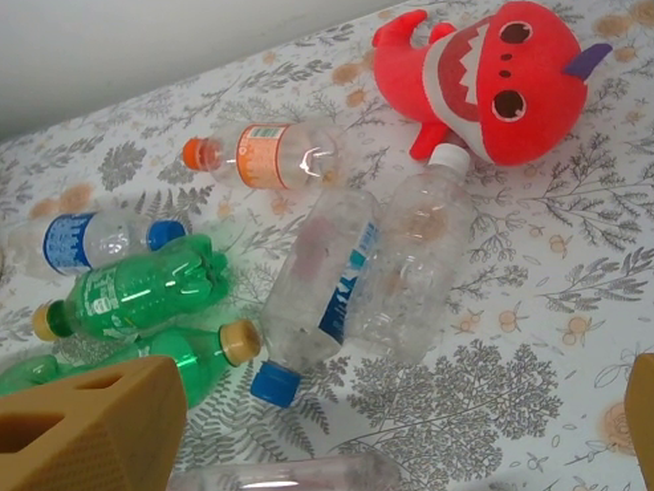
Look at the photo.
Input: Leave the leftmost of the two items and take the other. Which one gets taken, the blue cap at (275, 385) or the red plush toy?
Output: the red plush toy
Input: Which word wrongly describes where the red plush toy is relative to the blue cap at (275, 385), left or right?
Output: left
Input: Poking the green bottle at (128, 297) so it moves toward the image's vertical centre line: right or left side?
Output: left
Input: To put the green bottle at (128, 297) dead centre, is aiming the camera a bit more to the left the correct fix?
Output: yes
